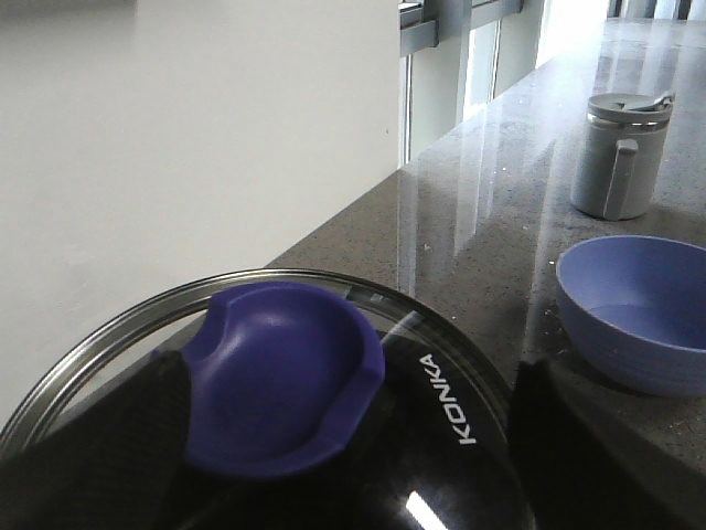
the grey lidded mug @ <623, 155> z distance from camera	563 millimeters
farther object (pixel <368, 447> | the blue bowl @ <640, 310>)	The blue bowl @ <640, 310>
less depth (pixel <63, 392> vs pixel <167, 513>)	Pixel <167, 513>
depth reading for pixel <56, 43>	319 millimeters
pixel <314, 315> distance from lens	223 millimeters
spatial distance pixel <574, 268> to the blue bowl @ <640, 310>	74 millimeters
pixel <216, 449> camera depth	179 millimeters
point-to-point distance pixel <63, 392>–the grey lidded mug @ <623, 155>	549 millimeters
